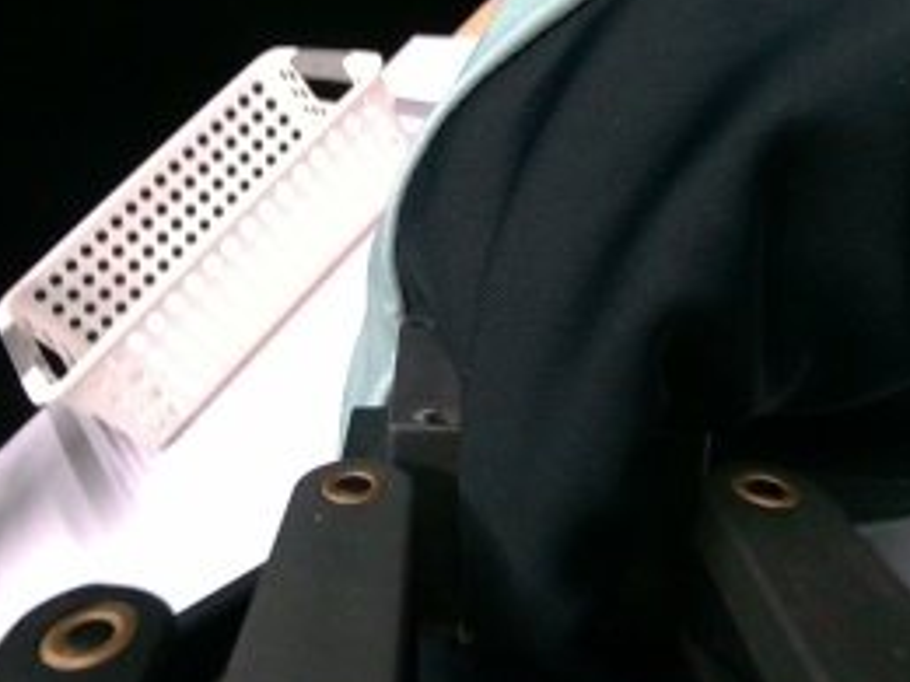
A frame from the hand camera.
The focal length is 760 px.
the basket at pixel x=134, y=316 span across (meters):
0.244
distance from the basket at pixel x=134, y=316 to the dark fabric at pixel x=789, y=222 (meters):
0.372
